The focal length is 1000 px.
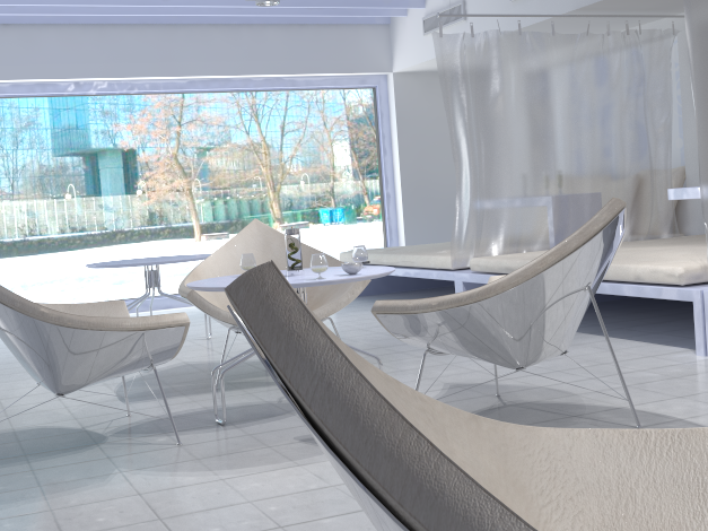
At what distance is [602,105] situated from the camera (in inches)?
273

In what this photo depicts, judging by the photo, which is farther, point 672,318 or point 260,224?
point 672,318

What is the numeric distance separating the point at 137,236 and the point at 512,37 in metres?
5.01

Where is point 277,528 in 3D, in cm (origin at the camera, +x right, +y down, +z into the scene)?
(-19, 66, 254)

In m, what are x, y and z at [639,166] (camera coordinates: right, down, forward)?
(2.01, -0.70, 7.07)

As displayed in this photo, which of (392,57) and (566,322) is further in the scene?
(392,57)

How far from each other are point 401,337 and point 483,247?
3278 mm

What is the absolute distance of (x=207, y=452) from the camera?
11.1ft

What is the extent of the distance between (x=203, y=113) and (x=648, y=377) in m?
7.25

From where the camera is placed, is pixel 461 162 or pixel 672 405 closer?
pixel 672 405

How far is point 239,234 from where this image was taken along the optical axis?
5.19m

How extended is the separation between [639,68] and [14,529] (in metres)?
5.62

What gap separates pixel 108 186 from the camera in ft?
33.2

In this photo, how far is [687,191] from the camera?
5.67 meters

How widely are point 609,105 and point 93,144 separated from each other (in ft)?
17.7

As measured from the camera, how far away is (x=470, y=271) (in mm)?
6554

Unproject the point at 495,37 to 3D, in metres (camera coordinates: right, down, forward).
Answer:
(0.93, -1.50, 6.57)

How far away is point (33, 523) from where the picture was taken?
2721mm

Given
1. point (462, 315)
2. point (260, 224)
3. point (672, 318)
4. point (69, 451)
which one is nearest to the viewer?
point (462, 315)

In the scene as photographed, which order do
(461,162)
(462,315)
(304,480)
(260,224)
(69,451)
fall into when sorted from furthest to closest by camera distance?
(461,162) → (260,224) → (69,451) → (462,315) → (304,480)

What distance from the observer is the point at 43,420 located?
414cm

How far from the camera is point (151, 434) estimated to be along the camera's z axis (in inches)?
147

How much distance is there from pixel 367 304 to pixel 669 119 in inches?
104
